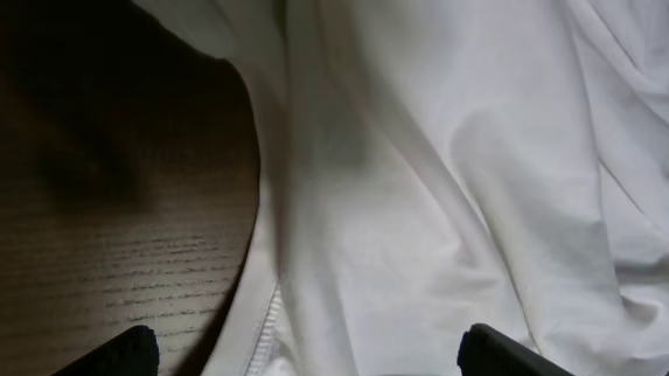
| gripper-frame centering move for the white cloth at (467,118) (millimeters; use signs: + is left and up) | (-71, 35) |
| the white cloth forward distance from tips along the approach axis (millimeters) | 100 |
